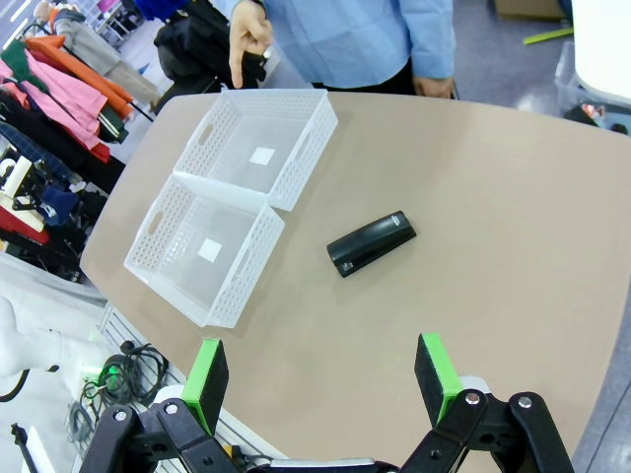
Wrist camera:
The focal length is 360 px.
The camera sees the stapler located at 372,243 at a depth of 45.7 cm.
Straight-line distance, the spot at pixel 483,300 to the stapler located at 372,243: 15.9 cm.
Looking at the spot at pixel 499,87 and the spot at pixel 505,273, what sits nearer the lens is the spot at pixel 505,273.
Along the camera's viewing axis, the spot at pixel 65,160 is 156.0 cm out.
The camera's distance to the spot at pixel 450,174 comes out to 48.1 cm.
